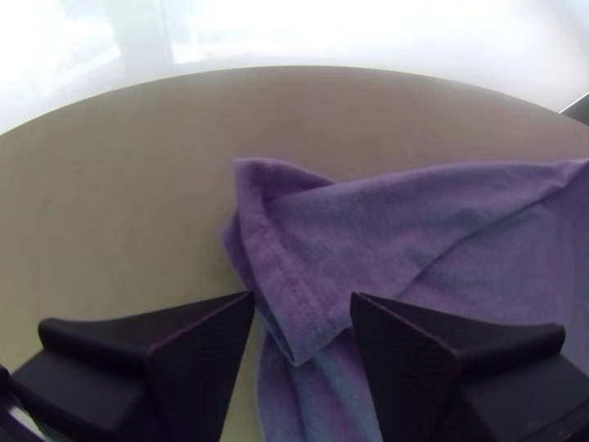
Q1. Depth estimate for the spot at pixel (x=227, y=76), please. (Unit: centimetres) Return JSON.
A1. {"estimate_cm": 17.2}

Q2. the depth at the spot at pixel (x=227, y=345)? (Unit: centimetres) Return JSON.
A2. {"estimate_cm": 7.7}

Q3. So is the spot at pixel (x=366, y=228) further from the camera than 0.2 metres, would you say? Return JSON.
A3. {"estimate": false}

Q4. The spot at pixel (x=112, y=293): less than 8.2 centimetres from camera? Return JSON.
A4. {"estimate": false}

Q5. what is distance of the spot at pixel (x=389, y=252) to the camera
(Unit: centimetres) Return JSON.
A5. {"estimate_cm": 14.6}

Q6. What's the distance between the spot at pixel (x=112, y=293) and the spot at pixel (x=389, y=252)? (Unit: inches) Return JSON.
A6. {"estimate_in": 6.0}

